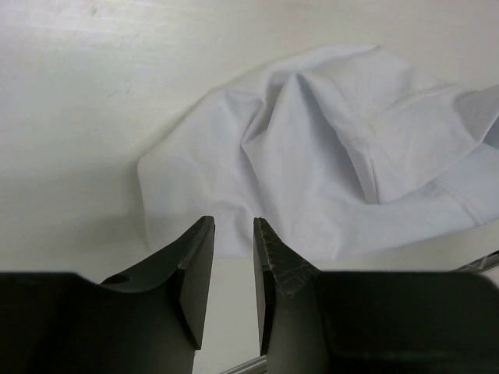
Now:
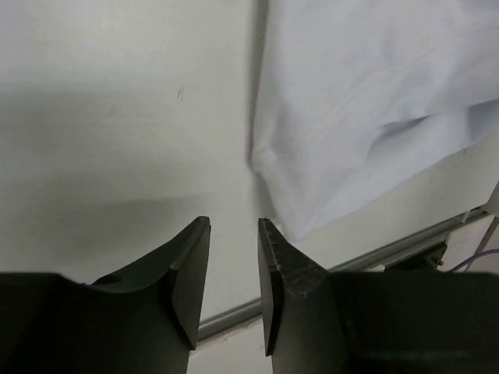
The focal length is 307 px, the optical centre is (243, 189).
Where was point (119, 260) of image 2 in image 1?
hidden
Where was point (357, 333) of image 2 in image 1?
on the gripper
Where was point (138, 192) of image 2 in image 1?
hidden
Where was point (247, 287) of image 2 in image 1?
[254, 345]
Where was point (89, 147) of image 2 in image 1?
[128, 259]
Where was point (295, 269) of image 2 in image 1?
on the gripper
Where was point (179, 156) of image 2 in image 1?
hidden
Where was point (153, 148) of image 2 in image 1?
hidden
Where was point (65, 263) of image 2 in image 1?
hidden
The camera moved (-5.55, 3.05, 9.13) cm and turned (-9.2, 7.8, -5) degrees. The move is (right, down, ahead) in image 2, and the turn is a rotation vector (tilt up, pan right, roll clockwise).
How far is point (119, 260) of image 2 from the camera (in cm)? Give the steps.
Same point in image 1: hidden, so can't triangulate
Estimated depth ≈ 20.2 cm
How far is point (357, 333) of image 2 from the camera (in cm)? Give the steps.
Same point in image 1: it moves with the camera, so can't triangulate
Estimated depth ≈ 3.1 cm
